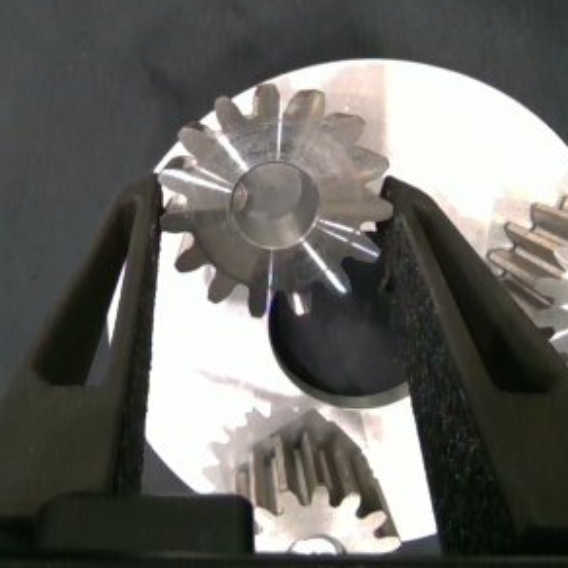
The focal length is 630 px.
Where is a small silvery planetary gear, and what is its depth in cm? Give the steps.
Position in the image: (275, 205)
Edges: (169, 204), (377, 194)
Size in pixels = sqrt((377 - 169)^2 + (204 - 194)^2) = 208 px
True size: about 3.8 cm
Depth = focal length * true size / size in pixels = 630 * 3.8 / 208 = 11.5 cm
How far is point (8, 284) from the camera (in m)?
0.176
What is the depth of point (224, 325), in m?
0.173
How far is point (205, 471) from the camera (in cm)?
18.1
